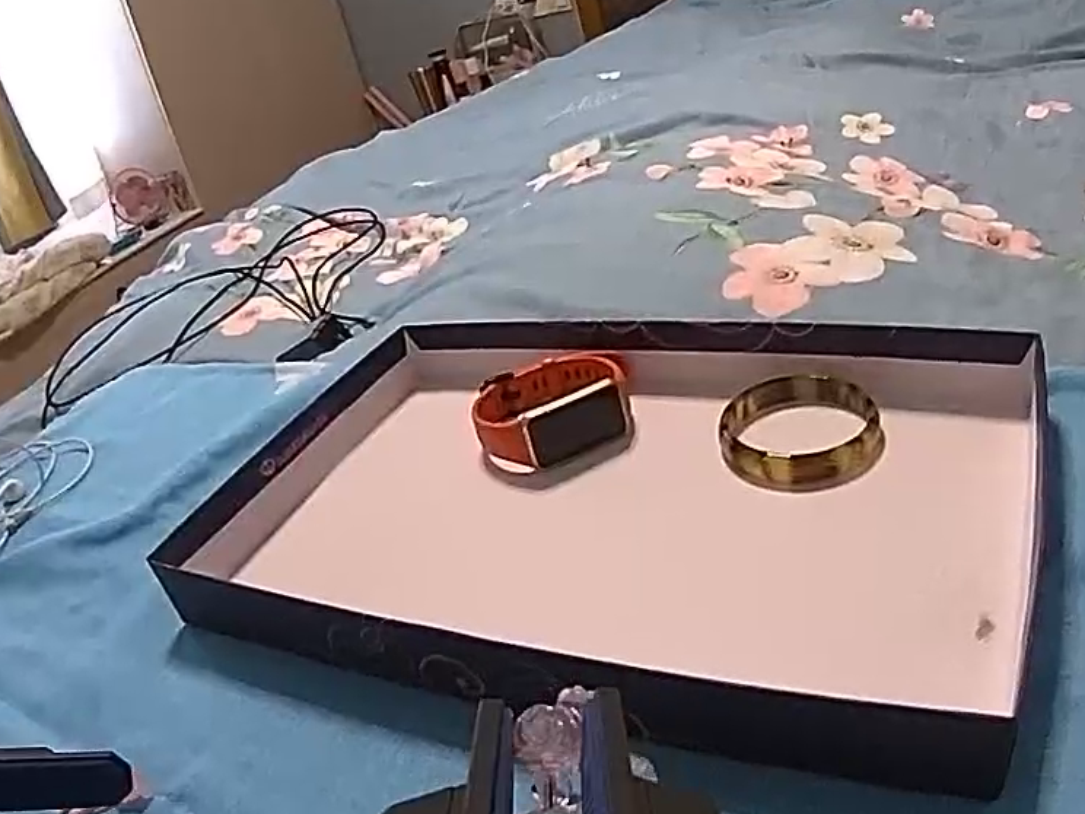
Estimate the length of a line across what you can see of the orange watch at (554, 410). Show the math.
True size ≈ 6.2 cm
Edge pixels: (479, 437), (626, 386)
Apparent size = sqrt((626 - 479)^2 + (437 - 386)^2) = 156 px
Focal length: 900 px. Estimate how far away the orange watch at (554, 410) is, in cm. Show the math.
Depth = focal length * true size / apparent size = 900 * 6.2 / 156 = 35.8 cm
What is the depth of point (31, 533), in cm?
43.6
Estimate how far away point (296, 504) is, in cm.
38.6
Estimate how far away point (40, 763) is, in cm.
22.0
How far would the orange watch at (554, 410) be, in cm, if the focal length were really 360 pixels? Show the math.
Depth = focal length * true size / apparent size = 360 * 6.2 / 156 = 14.3 cm
